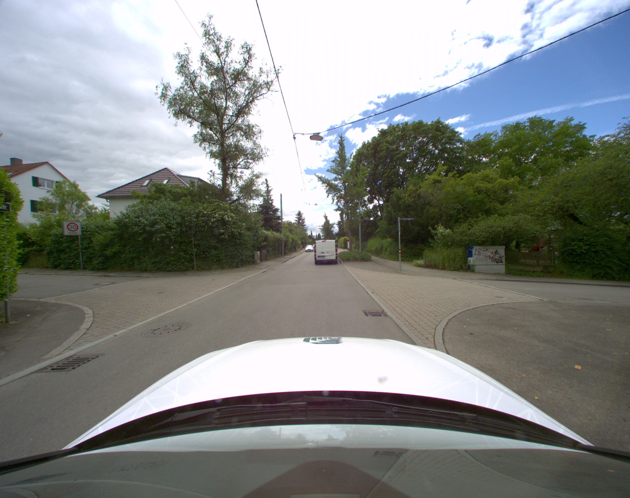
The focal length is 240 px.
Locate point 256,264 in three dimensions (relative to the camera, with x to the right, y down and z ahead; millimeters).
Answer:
(-5511, 1434, 20604)

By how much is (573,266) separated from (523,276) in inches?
174

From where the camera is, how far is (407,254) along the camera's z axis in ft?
66.7

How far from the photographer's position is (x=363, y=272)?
13.2m

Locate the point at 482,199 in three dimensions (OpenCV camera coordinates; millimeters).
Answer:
(13753, -4045, 19938)

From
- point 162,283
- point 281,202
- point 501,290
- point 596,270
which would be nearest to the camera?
point 501,290

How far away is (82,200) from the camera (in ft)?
79.2

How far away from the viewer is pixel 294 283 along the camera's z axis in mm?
9877

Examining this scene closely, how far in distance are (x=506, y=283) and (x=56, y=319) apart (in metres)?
15.9

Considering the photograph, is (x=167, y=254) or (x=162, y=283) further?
(x=167, y=254)

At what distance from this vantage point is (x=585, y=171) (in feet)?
45.3

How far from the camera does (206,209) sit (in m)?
15.6

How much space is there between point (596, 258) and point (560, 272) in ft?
6.24

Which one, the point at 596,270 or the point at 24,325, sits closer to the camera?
the point at 24,325

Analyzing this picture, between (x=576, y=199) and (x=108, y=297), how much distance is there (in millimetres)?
23482

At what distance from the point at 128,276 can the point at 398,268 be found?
15.9m

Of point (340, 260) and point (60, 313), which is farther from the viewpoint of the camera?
point (340, 260)

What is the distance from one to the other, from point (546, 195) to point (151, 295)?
77.4 ft

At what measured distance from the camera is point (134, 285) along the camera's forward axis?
1050 centimetres

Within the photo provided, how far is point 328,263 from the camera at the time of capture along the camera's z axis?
60.3 feet

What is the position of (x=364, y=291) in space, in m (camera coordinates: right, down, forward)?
(1.54, 1.47, 8.04)

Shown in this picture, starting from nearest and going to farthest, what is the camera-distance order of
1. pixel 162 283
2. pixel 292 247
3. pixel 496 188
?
pixel 162 283 → pixel 496 188 → pixel 292 247

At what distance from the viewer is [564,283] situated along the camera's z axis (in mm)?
12110
